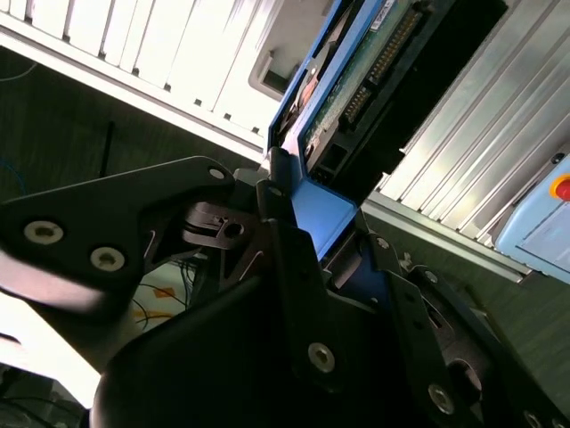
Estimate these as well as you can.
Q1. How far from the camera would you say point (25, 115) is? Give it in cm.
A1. 124.2 cm

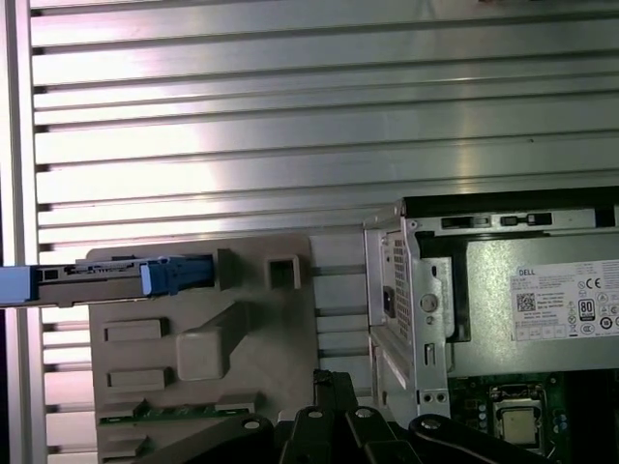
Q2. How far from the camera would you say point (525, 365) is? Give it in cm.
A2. 21.3 cm

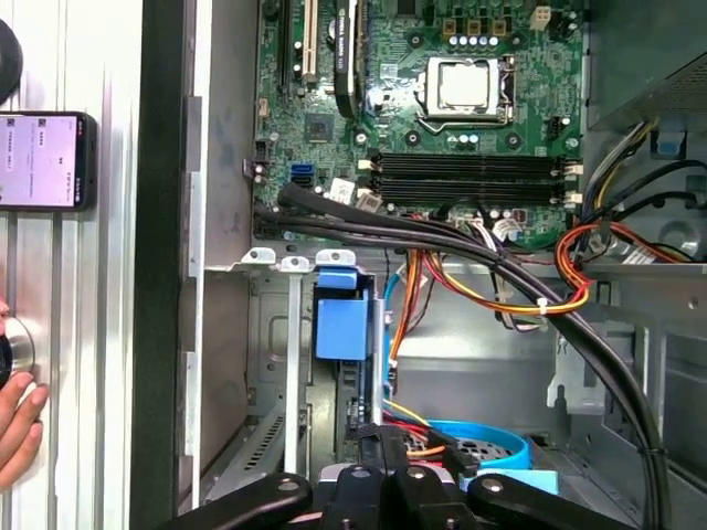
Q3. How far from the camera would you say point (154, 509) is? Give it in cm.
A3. 17.8 cm

